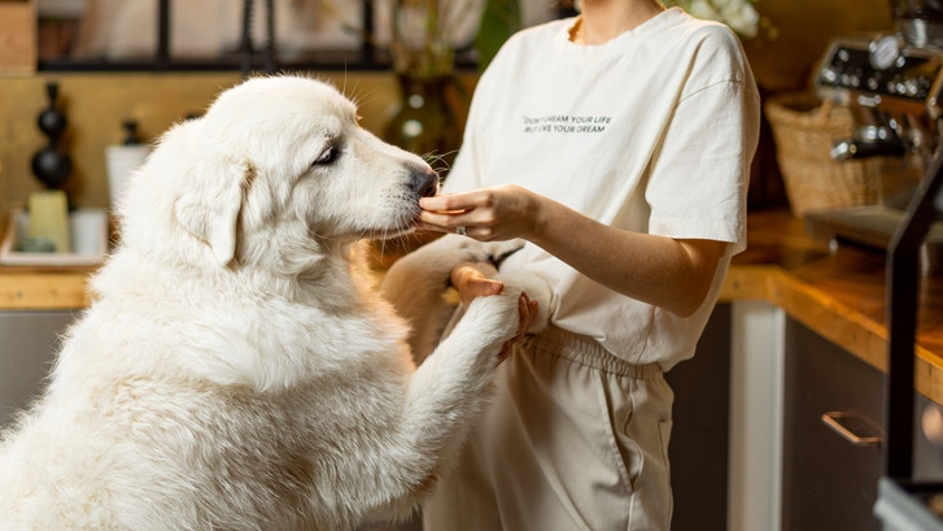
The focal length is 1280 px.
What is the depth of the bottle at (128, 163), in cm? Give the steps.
Endpoints: (131, 118), (111, 213)
Actual span ≈ 26.1 cm
Span in the image = √((131 - 111)² + (213 - 118)²) = 97 px
Depth = focal length · actual span / span in the image = 1280 · 26.1 / 97 = 344.4 cm
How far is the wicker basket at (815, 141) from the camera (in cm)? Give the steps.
Endpoints: (801, 93), (829, 210)
Actual span ≈ 29.7 cm
Span in the image = √((829 - 801)² + (210 - 93)²) = 120 px
Depth = focal length · actual span / span in the image = 1280 · 29.7 / 120 = 316.8 cm
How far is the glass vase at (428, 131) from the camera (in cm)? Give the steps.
Endpoints: (441, 75), (441, 176)
Actual span ≈ 26.4 cm
Span in the image = 176 - 75 = 101 px
Depth = focal length · actual span / span in the image = 1280 · 26.4 / 101 = 334.6 cm
